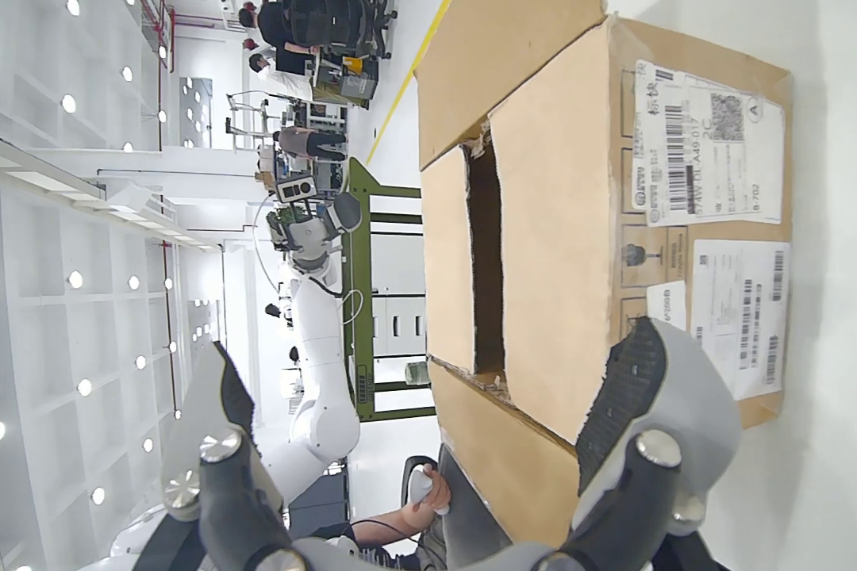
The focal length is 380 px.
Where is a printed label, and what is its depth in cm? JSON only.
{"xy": [708, 143], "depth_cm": 20.6}
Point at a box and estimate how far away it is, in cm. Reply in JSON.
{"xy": [546, 254], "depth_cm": 24.5}
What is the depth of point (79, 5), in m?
4.342
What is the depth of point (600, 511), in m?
0.066
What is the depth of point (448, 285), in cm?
41.1
